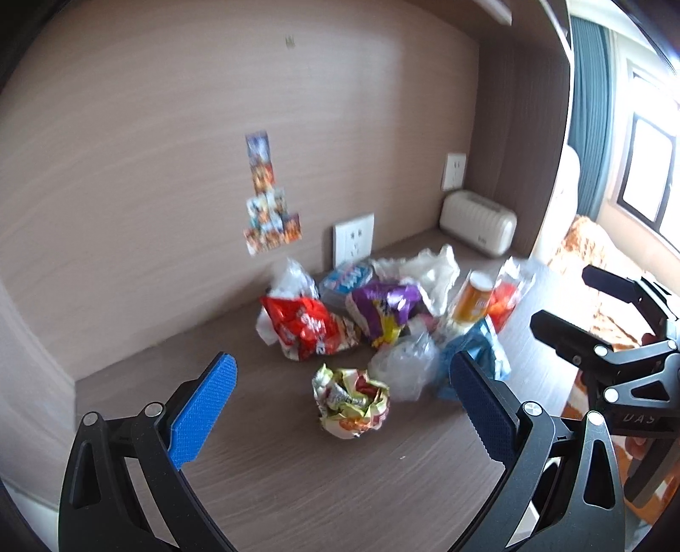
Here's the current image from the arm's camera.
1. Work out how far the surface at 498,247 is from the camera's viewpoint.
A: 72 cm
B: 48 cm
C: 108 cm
B
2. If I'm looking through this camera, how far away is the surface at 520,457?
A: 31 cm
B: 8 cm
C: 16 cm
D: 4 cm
D
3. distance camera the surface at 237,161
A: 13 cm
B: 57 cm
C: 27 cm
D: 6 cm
C
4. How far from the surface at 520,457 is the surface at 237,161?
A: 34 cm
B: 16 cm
A
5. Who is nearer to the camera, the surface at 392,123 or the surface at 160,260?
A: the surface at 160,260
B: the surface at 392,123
A
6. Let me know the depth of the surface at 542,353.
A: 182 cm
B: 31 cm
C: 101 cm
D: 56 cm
B
